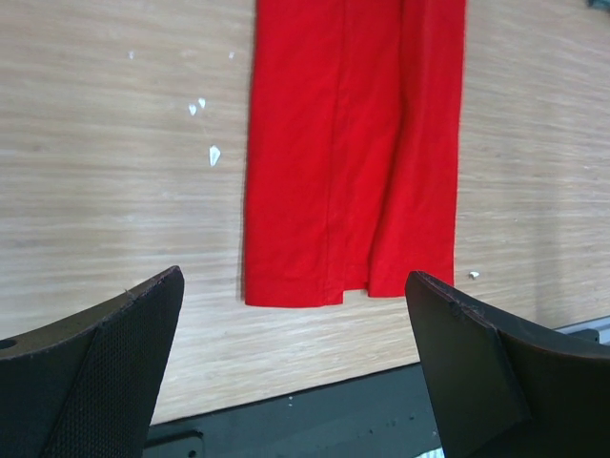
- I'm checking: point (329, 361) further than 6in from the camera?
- yes
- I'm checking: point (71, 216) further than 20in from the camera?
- no
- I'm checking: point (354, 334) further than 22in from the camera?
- no
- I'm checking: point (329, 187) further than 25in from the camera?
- no
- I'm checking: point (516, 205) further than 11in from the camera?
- yes
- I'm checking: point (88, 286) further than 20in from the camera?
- no
